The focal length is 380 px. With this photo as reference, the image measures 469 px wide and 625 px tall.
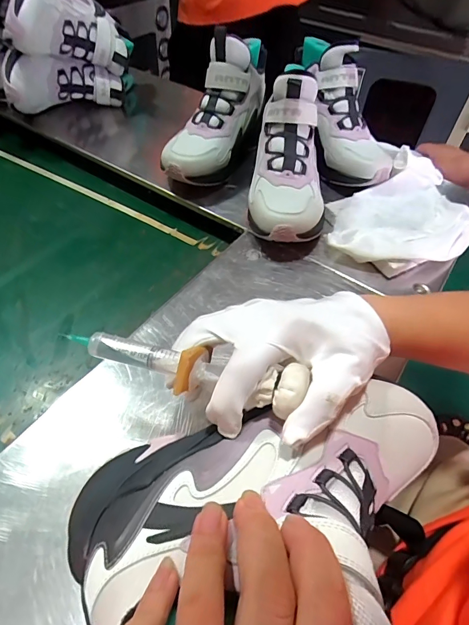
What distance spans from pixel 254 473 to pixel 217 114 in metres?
0.464

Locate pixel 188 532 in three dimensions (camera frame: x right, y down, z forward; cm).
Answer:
(-2.1, 10.2, 17.8)

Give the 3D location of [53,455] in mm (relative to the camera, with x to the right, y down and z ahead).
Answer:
(-145, 114, 305)

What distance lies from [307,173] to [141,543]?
41.3cm

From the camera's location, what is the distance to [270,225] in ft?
1.377

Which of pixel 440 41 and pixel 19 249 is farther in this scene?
pixel 440 41

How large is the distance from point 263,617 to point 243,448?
3.77 inches

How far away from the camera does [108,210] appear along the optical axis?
0.558 metres

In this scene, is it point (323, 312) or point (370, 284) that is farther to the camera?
point (370, 284)

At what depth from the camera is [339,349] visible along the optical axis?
0.754 ft

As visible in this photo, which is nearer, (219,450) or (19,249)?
(219,450)

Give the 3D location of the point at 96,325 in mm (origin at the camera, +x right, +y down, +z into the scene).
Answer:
(-155, 15, 431)

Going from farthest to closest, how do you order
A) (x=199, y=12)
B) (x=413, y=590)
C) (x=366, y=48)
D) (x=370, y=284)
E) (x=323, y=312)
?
(x=366, y=48) > (x=199, y=12) > (x=370, y=284) > (x=413, y=590) > (x=323, y=312)

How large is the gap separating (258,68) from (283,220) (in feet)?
0.967

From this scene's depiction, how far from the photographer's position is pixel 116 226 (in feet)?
1.755

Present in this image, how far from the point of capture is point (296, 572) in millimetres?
142

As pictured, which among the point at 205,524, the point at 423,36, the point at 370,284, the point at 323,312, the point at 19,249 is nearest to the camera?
the point at 205,524

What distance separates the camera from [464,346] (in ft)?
0.988

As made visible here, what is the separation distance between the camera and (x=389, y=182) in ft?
1.706

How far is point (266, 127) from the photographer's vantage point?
46.1 cm

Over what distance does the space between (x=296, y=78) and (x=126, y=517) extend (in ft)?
1.420

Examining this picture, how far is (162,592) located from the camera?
0.150 meters

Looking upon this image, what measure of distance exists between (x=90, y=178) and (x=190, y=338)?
1.528 feet
